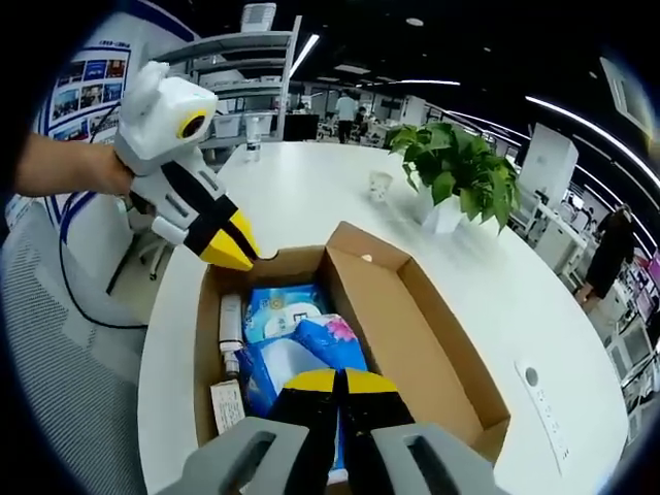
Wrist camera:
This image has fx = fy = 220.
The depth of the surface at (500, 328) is 0.32 m.
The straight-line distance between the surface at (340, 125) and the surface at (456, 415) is 5.45 m.
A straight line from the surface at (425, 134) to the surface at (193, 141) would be 0.52 m long.
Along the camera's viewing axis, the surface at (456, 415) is 0.17 m out.
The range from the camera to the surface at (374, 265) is 0.33 m.
